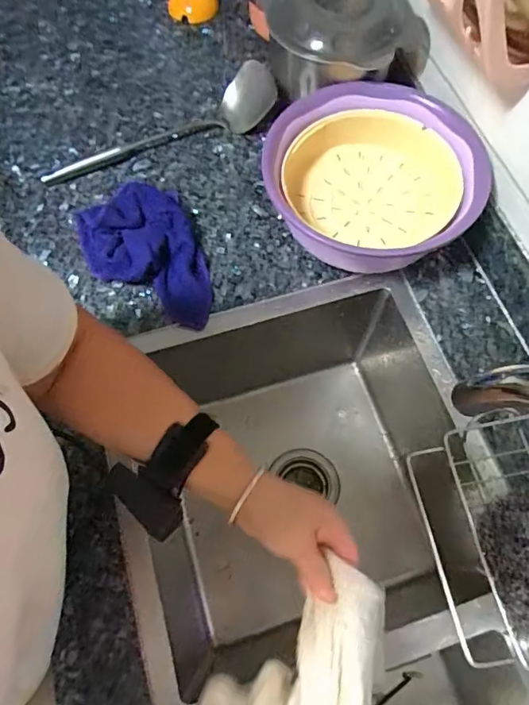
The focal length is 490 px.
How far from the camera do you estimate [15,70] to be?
80.6 centimetres

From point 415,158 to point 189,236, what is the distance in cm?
32.6

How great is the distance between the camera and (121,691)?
17.83 inches

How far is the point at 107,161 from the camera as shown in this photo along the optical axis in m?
0.71

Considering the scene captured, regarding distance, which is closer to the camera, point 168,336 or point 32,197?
point 168,336

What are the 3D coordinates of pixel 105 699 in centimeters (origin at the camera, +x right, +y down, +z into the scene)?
(-14.7, 32.1, 45.0)

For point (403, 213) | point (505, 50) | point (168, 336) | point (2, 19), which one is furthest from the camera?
point (2, 19)

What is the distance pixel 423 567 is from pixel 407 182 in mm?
540

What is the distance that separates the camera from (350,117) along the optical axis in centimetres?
65.1

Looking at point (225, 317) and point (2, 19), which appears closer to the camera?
point (225, 317)

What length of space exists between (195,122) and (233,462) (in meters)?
0.57

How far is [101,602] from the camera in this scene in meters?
0.49

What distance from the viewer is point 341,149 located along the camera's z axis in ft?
2.22

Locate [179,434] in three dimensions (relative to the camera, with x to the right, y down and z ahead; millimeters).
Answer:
(-71, 69, 407)

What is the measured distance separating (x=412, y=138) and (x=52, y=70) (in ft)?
1.97

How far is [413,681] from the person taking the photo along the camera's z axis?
63.5cm

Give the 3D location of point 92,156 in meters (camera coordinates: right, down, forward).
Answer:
(-0.253, -0.290, 0.717)

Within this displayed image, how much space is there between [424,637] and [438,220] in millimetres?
488

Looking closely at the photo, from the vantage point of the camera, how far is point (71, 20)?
859 millimetres

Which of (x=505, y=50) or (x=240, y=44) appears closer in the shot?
(x=505, y=50)

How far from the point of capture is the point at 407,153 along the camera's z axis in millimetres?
663

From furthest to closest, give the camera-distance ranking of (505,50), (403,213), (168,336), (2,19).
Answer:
(2,19)
(403,213)
(168,336)
(505,50)

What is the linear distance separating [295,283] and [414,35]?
351 millimetres
